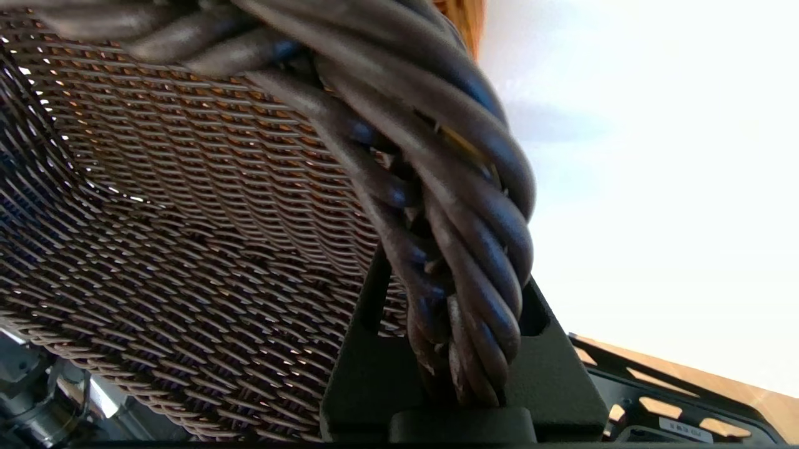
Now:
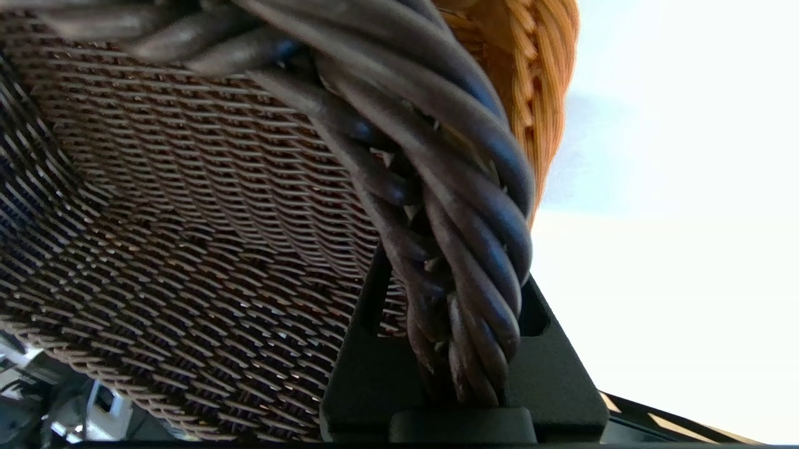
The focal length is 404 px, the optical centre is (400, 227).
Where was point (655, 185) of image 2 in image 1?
[612, 128]
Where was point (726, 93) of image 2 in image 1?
[665, 33]
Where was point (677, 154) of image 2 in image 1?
[629, 95]
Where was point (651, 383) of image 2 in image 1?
[626, 335]
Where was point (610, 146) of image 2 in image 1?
[570, 91]
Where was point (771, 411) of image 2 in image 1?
[739, 359]
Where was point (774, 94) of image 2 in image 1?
[706, 32]
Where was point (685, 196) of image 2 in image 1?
[640, 137]
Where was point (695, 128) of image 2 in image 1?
[642, 69]
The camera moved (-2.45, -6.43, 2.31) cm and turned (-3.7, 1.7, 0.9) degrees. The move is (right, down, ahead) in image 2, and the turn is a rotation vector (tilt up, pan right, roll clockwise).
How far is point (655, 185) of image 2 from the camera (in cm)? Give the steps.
In image 1: (612, 128)
Lens distortion: small
Without the rotation = (612, 128) rotated by (3.7, -1.7, -0.9) degrees = (599, 98)
Parallax in y = 98 - 185 = -87 px
Pixels from centre = 98 - 227 = -129 px
Depth = (focal length · move down - pixels from centre · move ahead) / parallax = (404 · (-6.43) - (-129) · 2.31) / (-87) = (-2597.72 - (-297.99)) / (-87) = -2299.73 / (-87) = 26.4 cm
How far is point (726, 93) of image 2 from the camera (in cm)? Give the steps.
In image 1: (665, 33)
Lens distortion: small
Without the rotation = (665, 33) rotated by (3.7, -1.7, -0.9) degrees = (653, 0)
Parallax in y = 0 - 93 = -93 px
Pixels from centre = 0 - 227 = -227 px
Depth = (focal length · move down - pixels from centre · move ahead) / parallax = (404 · (-6.43) - (-227) · 2.31) / (-93) = (-2597.72 - (-524.37)) / (-93) = -2073.35 / (-93) = 22.3 cm
